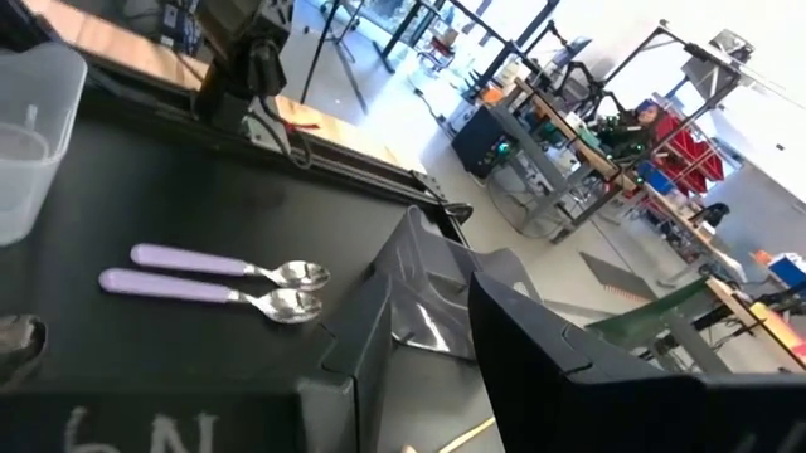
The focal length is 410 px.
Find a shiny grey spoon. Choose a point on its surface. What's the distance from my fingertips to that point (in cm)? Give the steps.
Where the fingertips would meet: at (440, 292), depth ≈ 10.9 cm
Shiny grey spoon: at (290, 306), depth ≈ 35.6 cm
Ahead = object depth - fingertip depth = 35.6 - 10.9 = 24.7 cm
Right of the fingertips ≈ -10.6 cm
Down from the fingertips ≈ 5.5 cm
Total distance = √(ahead² + right² + down²) = √(24.7² + (-10.6)² + 5.5²) = 27.4 cm
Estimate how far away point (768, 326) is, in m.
2.07
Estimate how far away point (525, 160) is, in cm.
366.0
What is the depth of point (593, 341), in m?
0.07
